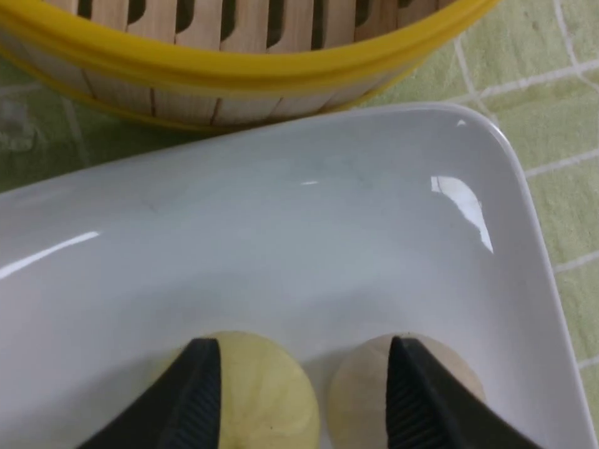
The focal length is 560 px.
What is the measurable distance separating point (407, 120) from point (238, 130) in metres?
0.058

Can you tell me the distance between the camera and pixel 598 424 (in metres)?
0.239

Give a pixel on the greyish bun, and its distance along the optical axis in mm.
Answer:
(355, 400), 172 mm

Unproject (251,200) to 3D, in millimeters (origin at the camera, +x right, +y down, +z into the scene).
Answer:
(-17, -8, 194)

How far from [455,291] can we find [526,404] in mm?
51

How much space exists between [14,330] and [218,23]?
0.121m

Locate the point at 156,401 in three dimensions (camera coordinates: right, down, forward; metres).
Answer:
(-0.022, 0.028, 0.087)

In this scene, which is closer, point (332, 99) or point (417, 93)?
point (332, 99)

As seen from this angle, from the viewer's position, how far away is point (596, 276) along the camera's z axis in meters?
0.243

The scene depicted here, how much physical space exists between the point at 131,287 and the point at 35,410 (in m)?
0.048

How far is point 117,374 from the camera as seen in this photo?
18.2 centimetres

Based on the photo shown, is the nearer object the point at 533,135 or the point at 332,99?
the point at 332,99

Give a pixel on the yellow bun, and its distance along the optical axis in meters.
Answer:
(261, 400), 0.159 meters

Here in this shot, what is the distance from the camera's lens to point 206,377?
0.098 metres

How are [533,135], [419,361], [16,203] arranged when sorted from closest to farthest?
[419,361]
[16,203]
[533,135]

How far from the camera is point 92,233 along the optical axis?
0.589 feet

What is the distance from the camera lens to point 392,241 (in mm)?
208

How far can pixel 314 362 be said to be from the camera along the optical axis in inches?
7.81

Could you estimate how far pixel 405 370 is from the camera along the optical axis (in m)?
0.102
